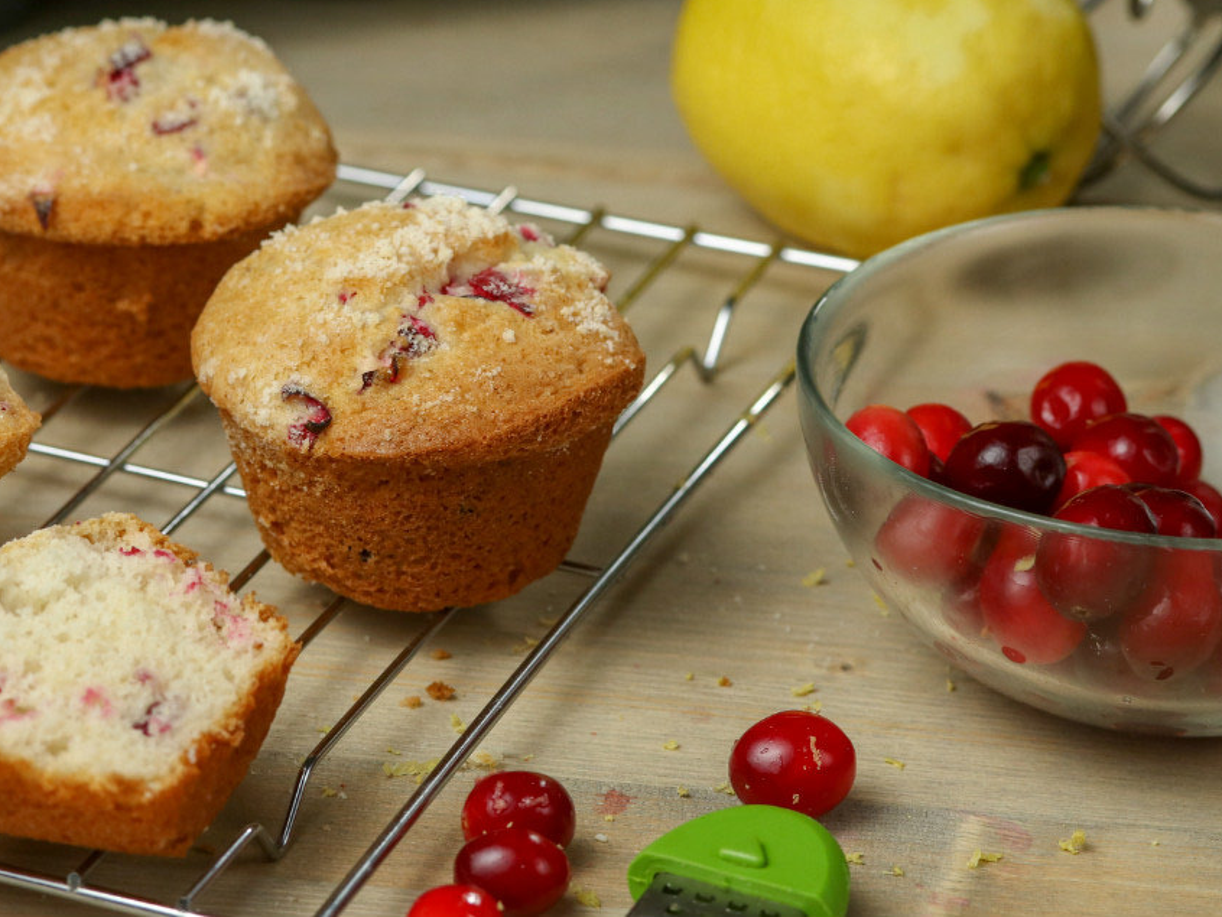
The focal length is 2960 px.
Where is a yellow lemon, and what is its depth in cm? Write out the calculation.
Pixel: (883, 70)
Edge pixels: (675, 38), (1098, 104)
Span in the image = √((1098 - 675)² + (104 - 38)²) = 428 px
True span ≈ 8.3 cm
Distance = focal length × true span / span in the image = 2960 × 8.3 / 428 = 57.4 cm
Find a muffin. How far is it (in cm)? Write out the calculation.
Pixel: (415, 397)
Edge pixels: (194, 331), (603, 452)
Span in the image = √((603 - 194)² + (452 - 331)²) = 427 px
True span ≈ 6.7 cm
Distance = focal length × true span / span in the image = 2960 × 6.7 / 427 = 46.4 cm
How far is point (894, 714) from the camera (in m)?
0.467
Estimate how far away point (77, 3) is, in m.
0.691
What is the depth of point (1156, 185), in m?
0.630
